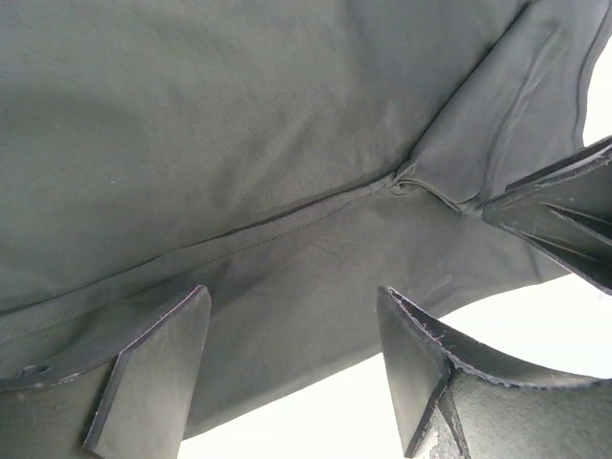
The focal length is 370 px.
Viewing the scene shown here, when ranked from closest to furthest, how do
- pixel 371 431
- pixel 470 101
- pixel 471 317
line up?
pixel 470 101
pixel 371 431
pixel 471 317

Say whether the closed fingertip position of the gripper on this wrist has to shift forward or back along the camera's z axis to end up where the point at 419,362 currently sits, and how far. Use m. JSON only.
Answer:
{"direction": "back", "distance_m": 0.054}

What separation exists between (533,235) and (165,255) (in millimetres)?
187

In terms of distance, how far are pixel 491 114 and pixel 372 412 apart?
21.9cm

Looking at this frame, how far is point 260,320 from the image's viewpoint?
0.648 ft

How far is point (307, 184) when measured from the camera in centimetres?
19.1

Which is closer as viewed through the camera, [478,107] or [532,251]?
[478,107]

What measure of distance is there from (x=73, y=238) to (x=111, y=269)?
0.063ft

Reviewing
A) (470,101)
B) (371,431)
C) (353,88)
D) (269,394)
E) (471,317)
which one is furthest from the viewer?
(471,317)

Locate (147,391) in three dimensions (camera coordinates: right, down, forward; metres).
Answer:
(-0.041, 0.039, 0.091)

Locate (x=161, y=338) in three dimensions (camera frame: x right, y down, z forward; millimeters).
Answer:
(-41, 29, 100)

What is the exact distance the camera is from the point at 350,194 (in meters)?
0.206

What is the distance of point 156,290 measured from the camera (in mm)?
166

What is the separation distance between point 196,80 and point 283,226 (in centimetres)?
7.8

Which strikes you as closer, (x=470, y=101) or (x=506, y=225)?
(x=506, y=225)

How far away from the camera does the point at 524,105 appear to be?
0.259m

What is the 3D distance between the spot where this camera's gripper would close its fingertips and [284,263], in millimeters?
49

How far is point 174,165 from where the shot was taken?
0.158 metres

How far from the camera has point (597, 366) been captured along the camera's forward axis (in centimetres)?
42.9

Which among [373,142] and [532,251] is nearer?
[373,142]

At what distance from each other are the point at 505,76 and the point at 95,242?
0.845ft

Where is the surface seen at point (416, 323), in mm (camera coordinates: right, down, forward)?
(29, 25, 103)

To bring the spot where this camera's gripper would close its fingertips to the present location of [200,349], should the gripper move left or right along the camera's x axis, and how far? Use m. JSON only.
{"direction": "left", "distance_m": 0.033}

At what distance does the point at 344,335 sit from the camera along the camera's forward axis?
229mm

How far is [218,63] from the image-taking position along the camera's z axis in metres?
0.156

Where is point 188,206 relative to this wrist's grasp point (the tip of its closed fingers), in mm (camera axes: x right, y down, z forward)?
(-47, -36, 17)

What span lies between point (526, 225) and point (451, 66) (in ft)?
0.333
